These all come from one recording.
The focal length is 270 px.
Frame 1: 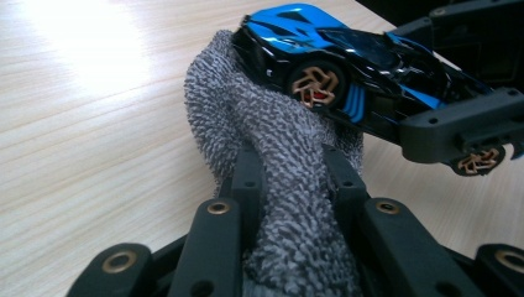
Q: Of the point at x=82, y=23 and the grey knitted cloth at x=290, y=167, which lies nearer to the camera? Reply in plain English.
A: Should be the grey knitted cloth at x=290, y=167.
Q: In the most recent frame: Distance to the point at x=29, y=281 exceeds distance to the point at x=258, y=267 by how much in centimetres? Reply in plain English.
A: That's about 5.5 centimetres.
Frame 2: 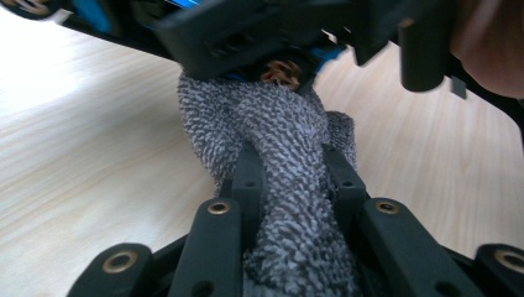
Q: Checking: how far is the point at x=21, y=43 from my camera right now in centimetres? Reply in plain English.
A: Roughly 17.5 centimetres.
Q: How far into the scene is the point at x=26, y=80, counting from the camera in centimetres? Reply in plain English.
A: About 15.9 centimetres.
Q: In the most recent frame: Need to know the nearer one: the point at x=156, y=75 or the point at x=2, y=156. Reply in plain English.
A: The point at x=2, y=156, I think.
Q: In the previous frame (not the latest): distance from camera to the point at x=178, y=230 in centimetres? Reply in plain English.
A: It's about 14.0 centimetres away.
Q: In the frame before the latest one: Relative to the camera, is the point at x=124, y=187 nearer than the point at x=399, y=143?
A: no
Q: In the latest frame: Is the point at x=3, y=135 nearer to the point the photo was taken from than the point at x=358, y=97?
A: yes
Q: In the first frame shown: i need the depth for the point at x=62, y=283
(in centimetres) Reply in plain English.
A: The camera is 11.4 centimetres from the point at x=62, y=283.
